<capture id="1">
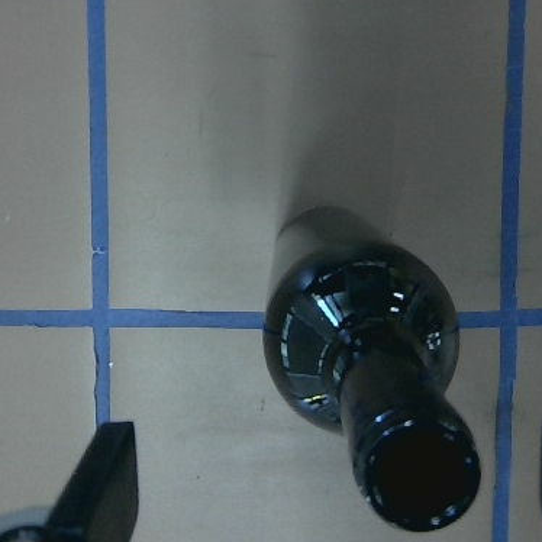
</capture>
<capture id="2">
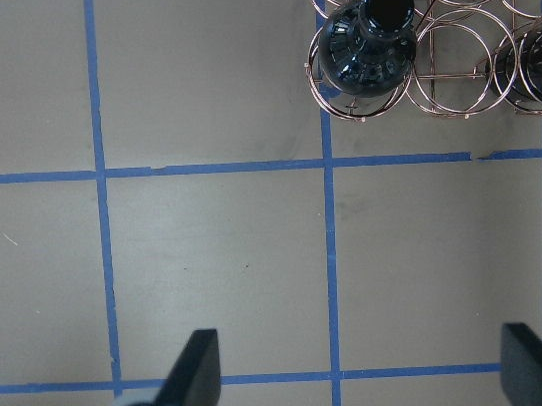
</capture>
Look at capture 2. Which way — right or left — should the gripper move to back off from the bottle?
Left
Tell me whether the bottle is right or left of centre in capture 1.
Right
